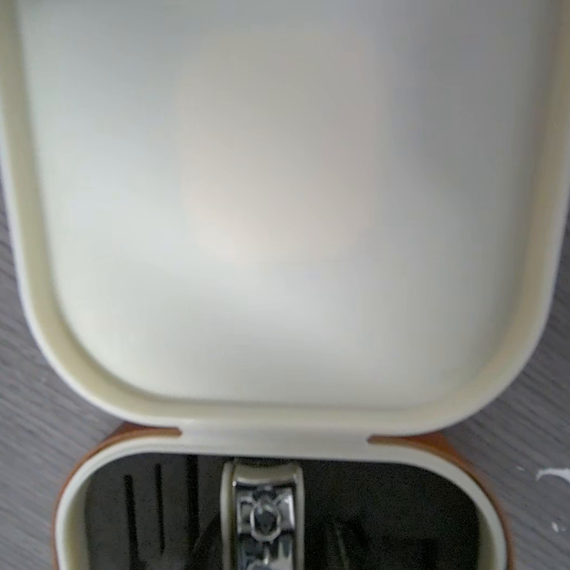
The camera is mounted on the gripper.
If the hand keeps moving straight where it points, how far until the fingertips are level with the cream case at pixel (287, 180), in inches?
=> About 0.6 inches along the axis.
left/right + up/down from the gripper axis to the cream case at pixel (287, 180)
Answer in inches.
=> You'd move 0.1 inches left and 3.1 inches up.
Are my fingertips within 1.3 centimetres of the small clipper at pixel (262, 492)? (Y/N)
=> N.
